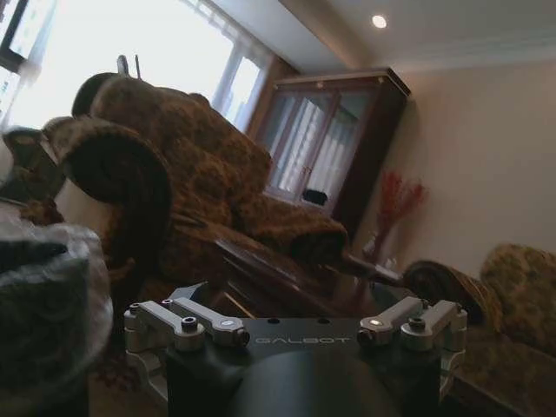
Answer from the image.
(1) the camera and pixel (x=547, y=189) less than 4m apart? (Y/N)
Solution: Y
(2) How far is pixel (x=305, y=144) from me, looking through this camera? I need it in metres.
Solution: approx. 3.367m
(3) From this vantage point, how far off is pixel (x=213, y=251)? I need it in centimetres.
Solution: approx. 112.9cm
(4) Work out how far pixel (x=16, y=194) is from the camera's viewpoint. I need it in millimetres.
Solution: approx. 2231mm
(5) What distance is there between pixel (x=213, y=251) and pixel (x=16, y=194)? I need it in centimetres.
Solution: approx. 188.1cm
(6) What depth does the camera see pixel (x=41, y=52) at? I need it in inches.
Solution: approx. 109.3in
